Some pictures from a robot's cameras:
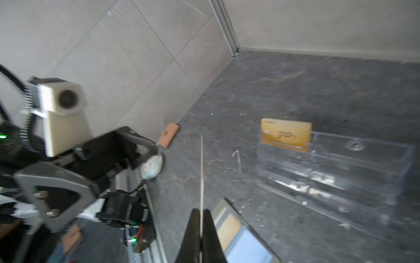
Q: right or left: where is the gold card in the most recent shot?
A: right
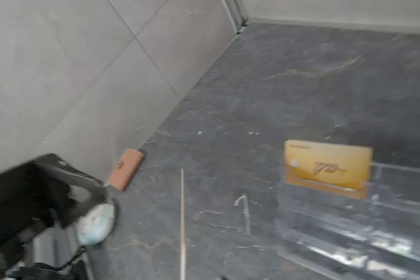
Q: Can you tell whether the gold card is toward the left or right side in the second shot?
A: right
